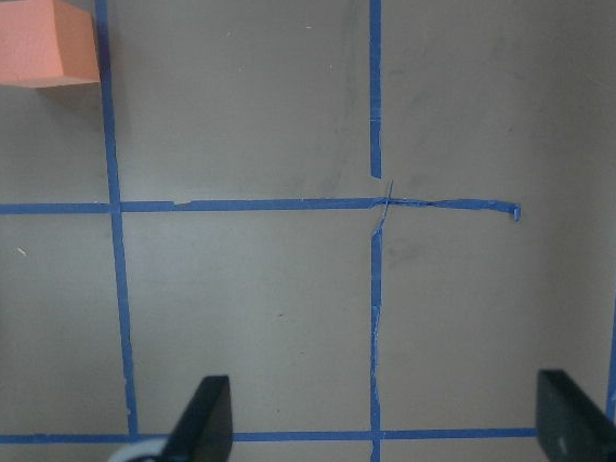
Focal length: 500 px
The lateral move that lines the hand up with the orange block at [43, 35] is 9.7 in left.
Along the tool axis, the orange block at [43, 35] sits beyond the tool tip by 9.6 in.
